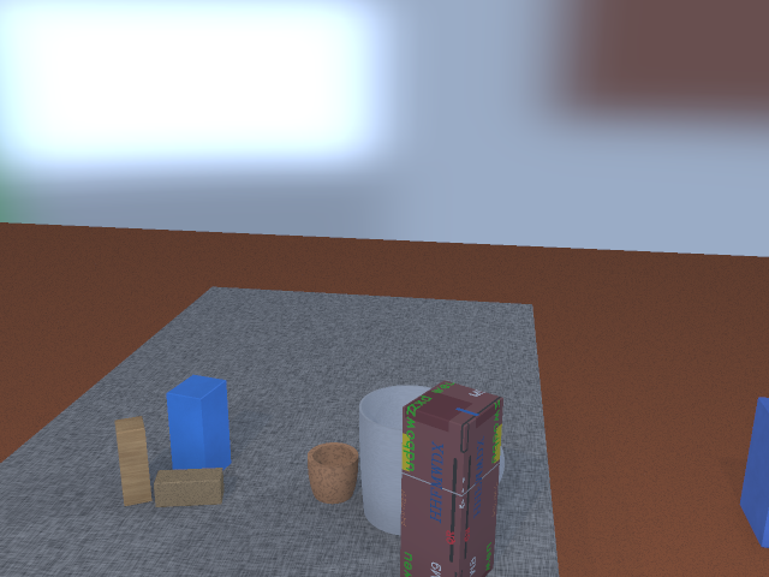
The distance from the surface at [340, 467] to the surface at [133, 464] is 18.0 centimeters.
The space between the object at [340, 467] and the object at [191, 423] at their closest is 9.0 centimeters.
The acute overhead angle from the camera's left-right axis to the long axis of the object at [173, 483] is 6°.
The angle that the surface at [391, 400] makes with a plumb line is 0°.
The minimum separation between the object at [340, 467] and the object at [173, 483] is 7.7 centimeters.
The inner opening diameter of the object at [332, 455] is 3.6 centimeters.
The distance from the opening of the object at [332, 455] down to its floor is 3.5 centimeters.
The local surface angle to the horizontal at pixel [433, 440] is 90°.
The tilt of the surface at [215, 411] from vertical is 0°.
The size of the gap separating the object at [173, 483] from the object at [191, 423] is 0.8 centimeters.
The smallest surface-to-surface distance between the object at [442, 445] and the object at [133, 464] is 24.3 centimeters.
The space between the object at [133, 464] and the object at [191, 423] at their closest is 2.3 centimeters.
